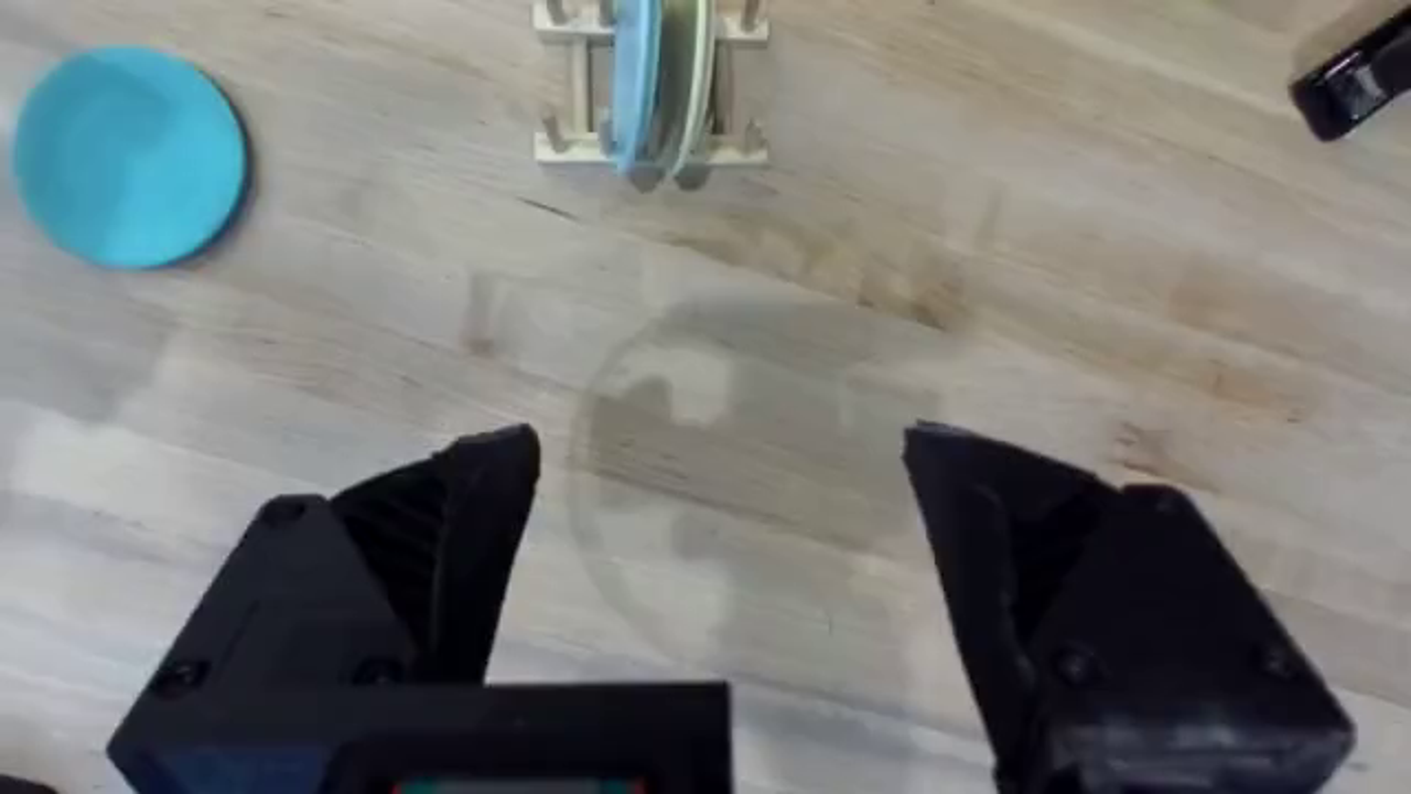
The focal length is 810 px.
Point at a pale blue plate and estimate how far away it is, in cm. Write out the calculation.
Pixel: (128, 135)
Edges: (14, 157), (245, 157)
Size in the image = 245 - 14 = 231 px
Real size ≈ 11.6 cm
Distance from the camera = focal length · real size / size in the image = 810 · 11.6 / 231 = 40.7 cm
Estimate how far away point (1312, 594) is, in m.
0.488
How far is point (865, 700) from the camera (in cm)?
46.7
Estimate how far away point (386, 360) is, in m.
0.441
